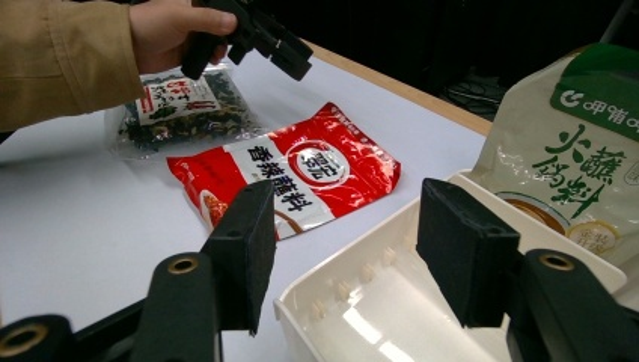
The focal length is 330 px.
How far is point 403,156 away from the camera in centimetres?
39.2

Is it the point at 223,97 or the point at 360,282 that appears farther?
the point at 223,97

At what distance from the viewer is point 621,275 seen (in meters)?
0.204

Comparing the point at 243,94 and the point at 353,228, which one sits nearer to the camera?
the point at 353,228

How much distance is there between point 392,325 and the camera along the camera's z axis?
23.9cm

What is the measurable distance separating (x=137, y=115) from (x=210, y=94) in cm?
9.7

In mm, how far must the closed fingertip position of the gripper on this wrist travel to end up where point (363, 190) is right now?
234

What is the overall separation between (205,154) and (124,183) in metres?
0.092

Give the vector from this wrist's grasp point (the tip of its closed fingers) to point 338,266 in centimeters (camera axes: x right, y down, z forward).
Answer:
(0.5, 5.3, 11.8)

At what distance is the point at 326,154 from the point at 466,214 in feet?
1.012

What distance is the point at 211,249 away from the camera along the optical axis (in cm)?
7.0

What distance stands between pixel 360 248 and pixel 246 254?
179 mm

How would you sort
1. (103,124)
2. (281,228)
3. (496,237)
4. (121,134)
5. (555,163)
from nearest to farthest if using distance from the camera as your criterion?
(496,237)
(555,163)
(281,228)
(121,134)
(103,124)

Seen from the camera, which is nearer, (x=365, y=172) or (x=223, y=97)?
(x=365, y=172)

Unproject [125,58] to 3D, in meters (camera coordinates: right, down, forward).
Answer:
(-0.185, -0.118, 0.312)

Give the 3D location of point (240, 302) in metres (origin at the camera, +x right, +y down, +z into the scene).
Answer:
(-0.017, 0.027, 0.072)

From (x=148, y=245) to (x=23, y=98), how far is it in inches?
6.95

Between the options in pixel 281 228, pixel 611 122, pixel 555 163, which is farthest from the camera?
pixel 281 228

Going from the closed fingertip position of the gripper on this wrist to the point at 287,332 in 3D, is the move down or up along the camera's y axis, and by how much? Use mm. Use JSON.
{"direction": "down", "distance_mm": 75}

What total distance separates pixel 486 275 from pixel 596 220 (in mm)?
217

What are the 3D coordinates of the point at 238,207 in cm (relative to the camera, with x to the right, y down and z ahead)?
(-2.1, 0.7, 8.5)

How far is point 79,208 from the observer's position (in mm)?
325

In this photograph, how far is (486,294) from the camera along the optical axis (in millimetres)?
74

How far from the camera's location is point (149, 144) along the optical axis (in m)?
0.380

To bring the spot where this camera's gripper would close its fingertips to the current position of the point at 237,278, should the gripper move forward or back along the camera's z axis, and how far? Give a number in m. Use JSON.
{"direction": "back", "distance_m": 0.042}

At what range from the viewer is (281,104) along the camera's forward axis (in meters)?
0.480

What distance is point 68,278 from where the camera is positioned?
26.8 centimetres
